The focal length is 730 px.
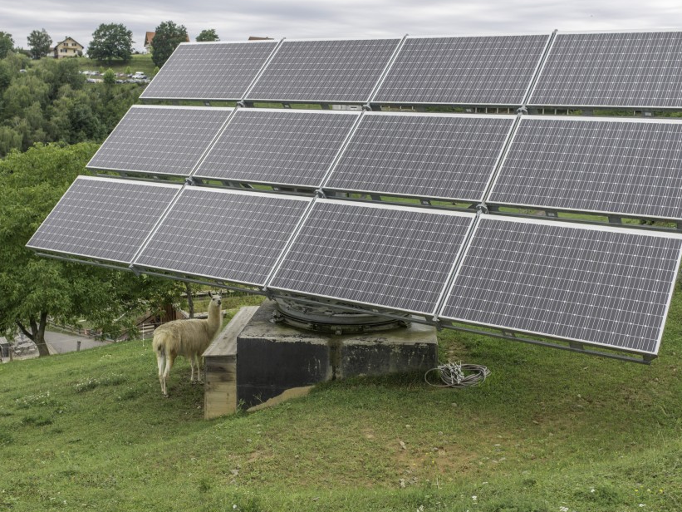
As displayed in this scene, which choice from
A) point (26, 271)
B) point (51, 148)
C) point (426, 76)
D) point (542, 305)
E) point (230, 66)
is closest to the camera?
point (542, 305)

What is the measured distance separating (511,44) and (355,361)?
7.27 m

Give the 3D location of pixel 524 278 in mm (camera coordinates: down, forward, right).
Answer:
(356, 11376, 2866)

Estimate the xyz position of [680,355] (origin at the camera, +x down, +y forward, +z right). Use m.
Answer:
(2.04, 14.97, 6.98)

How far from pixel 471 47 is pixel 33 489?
11.9 metres

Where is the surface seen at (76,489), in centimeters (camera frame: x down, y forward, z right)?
(372, 1168, -421)

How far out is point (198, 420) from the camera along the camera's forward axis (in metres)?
15.4

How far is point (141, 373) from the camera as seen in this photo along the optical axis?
19325 mm

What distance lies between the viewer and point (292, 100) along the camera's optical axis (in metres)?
16.5

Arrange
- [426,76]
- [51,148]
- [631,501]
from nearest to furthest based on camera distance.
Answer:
[631,501] < [426,76] < [51,148]

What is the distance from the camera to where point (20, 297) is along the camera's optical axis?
3000 centimetres

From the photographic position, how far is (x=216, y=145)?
16.5m

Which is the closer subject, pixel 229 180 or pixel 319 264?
pixel 319 264

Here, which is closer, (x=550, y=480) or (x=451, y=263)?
(x=550, y=480)

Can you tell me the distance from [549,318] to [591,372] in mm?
4699

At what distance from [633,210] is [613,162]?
3.69 feet

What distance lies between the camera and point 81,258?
625 inches

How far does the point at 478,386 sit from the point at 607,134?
17.3 ft

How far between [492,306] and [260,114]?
7909mm

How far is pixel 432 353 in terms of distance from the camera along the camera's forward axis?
47.4 ft

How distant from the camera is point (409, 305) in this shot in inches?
465

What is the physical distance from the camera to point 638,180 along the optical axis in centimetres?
1168

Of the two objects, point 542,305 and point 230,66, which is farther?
point 230,66
